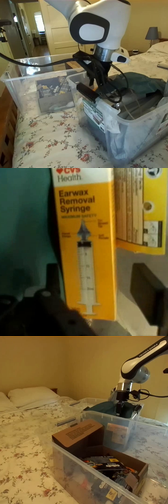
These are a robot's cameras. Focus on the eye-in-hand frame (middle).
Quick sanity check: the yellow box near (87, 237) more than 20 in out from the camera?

nope

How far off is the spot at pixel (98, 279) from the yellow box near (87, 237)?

~3.7 cm

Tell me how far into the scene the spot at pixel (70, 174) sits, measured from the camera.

~19.5 cm

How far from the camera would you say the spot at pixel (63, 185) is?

~19.7 cm

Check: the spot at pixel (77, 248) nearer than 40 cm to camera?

yep

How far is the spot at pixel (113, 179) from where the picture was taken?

~21.7 cm

